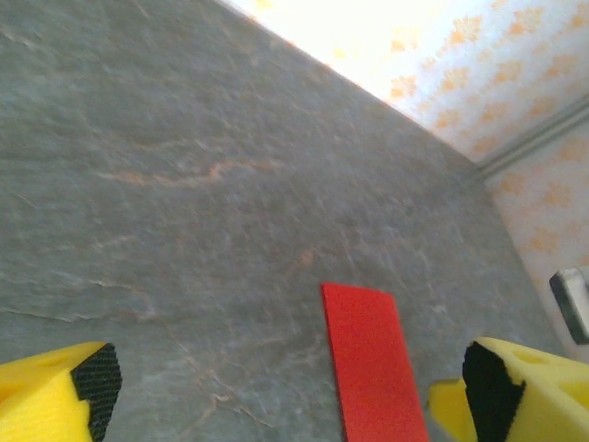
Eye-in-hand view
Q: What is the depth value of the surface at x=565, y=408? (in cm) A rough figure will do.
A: 6
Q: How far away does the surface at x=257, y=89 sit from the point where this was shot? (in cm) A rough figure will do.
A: 45
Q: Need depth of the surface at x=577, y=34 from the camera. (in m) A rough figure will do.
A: 0.64
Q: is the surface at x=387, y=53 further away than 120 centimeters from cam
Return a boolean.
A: False
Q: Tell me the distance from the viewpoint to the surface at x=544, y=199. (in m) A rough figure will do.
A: 0.80
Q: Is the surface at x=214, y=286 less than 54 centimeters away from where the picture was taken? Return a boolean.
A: True
